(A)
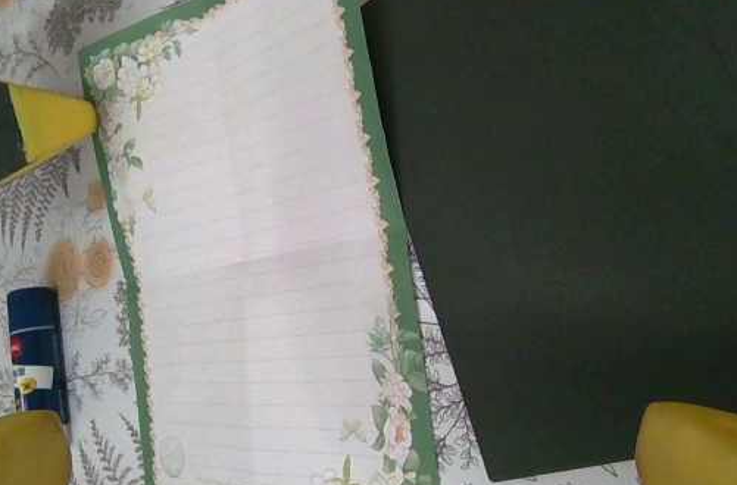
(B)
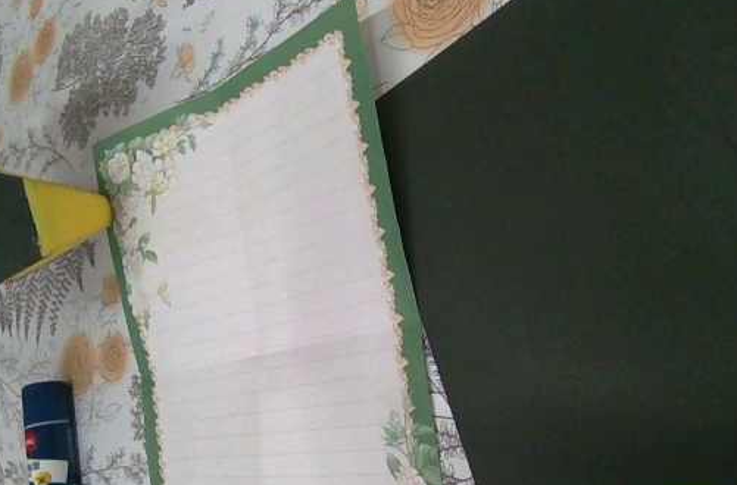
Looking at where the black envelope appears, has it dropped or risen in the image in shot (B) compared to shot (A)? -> Dropped.
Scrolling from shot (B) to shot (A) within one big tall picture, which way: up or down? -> Down.
